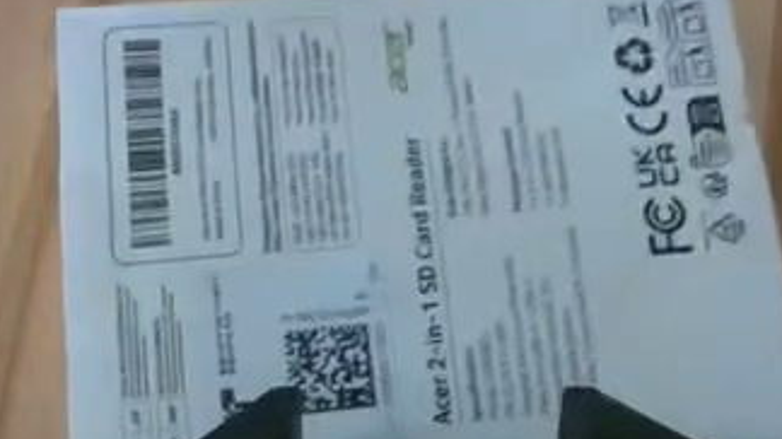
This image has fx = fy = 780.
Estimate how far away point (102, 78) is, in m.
0.126
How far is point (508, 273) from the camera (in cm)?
12.3
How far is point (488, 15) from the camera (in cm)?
13.0
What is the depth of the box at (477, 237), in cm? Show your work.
Physical span ≈ 11.3 cm
Edge pixels: (66, 265), (774, 217)
Span in the image = √((774 − 66)² + (265 − 217)²) = 710 px
Depth = focal length × physical span / span in the image = 780 × 11.3 / 710 = 12.4 cm
